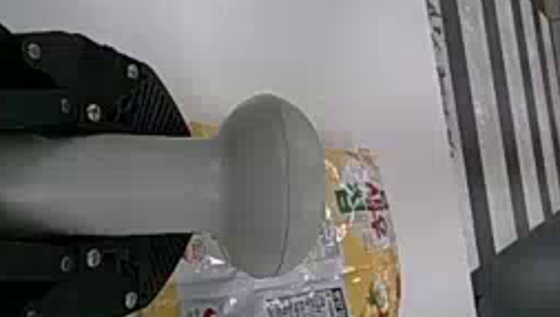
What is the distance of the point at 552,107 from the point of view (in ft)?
16.622

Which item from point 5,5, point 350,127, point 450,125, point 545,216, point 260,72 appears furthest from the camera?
point 545,216

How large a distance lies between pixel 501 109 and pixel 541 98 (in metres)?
1.511

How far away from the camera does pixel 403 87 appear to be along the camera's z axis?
584 millimetres

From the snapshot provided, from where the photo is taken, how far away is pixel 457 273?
619 millimetres

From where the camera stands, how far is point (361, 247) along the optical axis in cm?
33.8

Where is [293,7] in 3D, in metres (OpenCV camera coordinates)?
(0.014, -0.136, 0.443)

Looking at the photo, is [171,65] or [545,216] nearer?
[171,65]

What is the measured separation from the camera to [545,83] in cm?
495.6

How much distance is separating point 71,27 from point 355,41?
0.995ft

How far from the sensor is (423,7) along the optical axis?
26.46 inches

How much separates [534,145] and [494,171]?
130.9 centimetres

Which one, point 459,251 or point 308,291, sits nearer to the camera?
point 308,291

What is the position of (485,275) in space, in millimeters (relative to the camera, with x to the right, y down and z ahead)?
(1262, 720, 2785)

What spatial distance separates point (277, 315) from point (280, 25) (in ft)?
0.832

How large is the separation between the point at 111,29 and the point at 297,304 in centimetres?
19.9

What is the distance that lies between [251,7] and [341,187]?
0.547 feet

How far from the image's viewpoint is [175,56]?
13.28 inches

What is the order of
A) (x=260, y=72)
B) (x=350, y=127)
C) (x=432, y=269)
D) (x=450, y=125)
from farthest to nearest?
(x=450, y=125) > (x=432, y=269) > (x=350, y=127) > (x=260, y=72)

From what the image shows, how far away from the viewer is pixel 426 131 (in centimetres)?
61.2

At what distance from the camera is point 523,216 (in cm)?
358.6

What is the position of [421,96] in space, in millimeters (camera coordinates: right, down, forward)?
(187, -81, 618)

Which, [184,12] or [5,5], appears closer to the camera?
[5,5]
